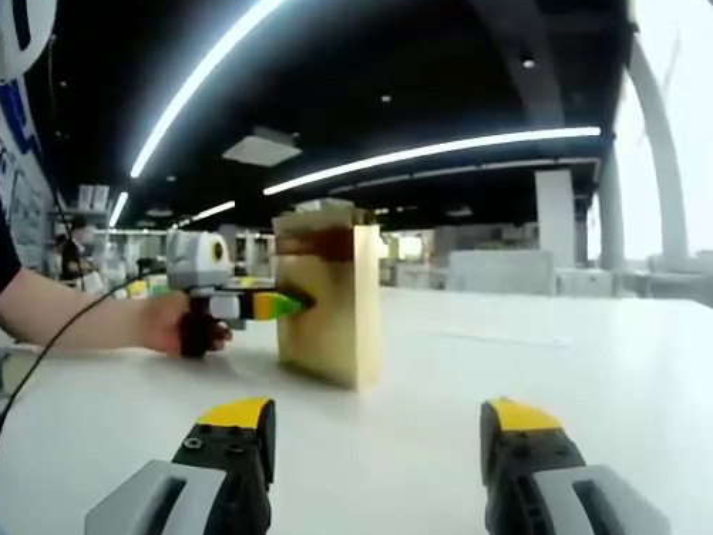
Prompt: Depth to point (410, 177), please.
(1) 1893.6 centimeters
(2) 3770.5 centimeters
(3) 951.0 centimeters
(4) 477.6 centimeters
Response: (4) 477.6 centimeters

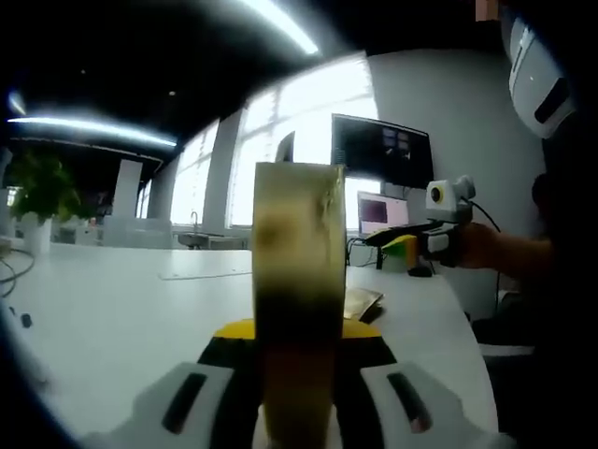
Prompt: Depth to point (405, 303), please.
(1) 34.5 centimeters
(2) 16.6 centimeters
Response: (1) 34.5 centimeters

